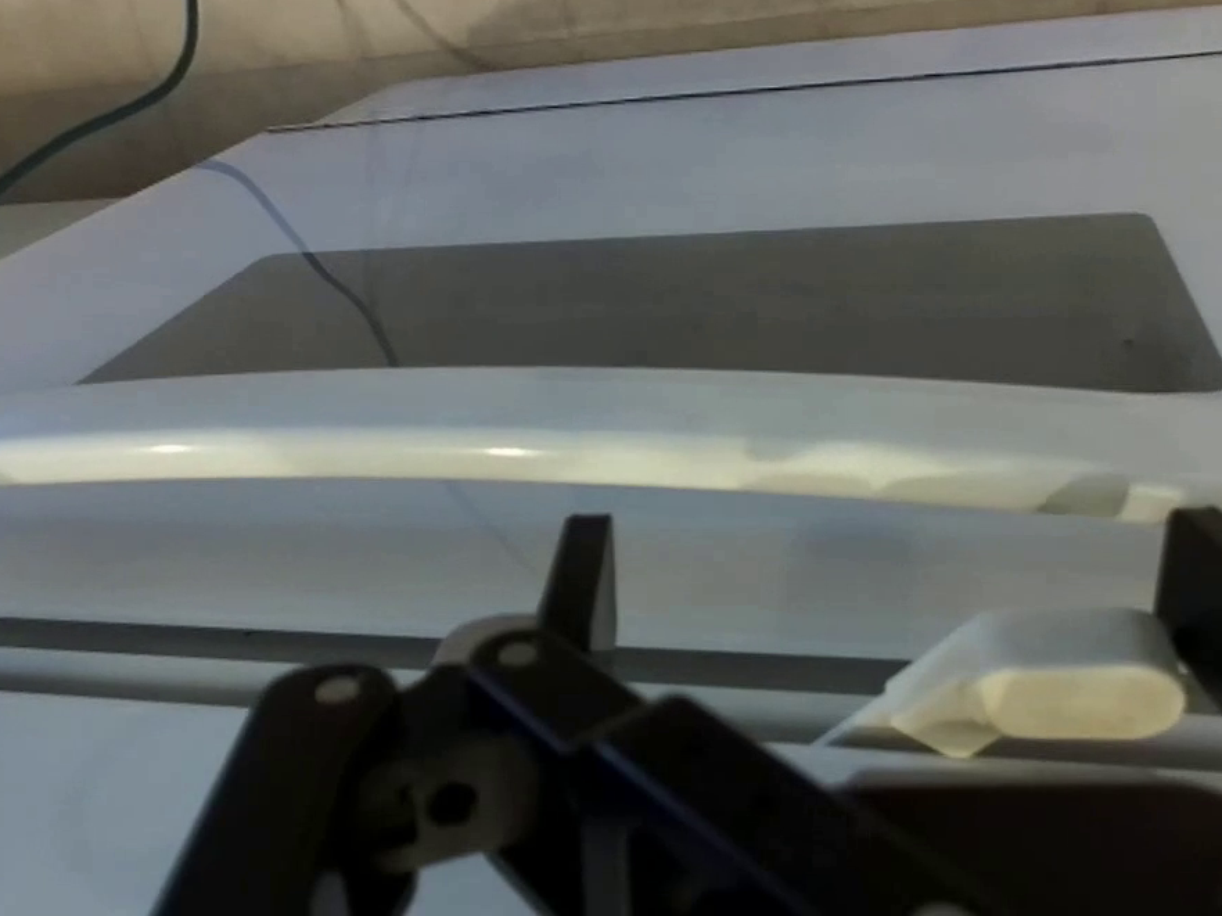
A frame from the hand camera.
Give the depth of the white knob near (1073,701) relative to the camera.
A: 156 mm B: 80 mm
A
Give me the width of the white knob near (1073,701), please.
A: 20 mm B: 42 mm
A
How far off is the curved oven door handle near (638,456) from whoever took this picture?
A: 204 mm B: 111 mm
A
What size is the white knob near (1073,701) along its longest edge?
A: 28 mm B: 155 mm C: 88 mm D: 50 mm
D
